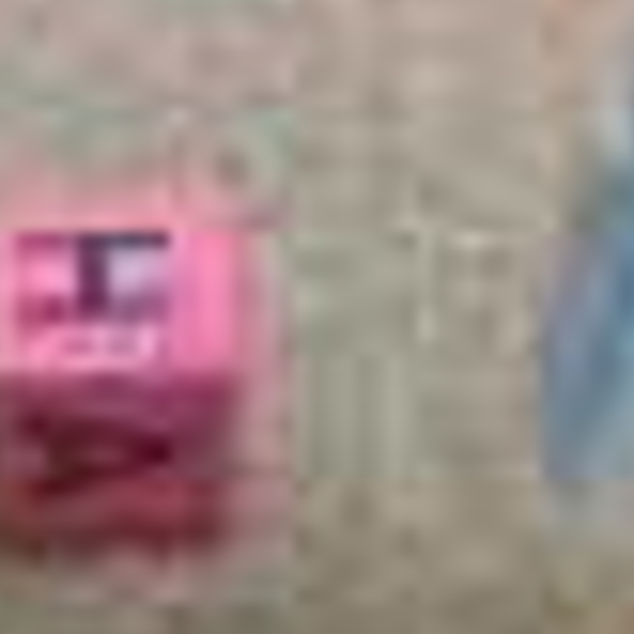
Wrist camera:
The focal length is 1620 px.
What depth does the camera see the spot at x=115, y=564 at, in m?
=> About 0.225 m.
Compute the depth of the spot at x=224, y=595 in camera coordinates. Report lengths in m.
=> About 0.223 m.
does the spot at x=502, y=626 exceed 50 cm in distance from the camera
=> No.
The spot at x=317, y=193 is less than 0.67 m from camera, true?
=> Yes.
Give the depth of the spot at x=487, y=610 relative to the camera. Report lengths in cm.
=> About 22.6 cm.
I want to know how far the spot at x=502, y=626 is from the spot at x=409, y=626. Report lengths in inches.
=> About 0.5 in.
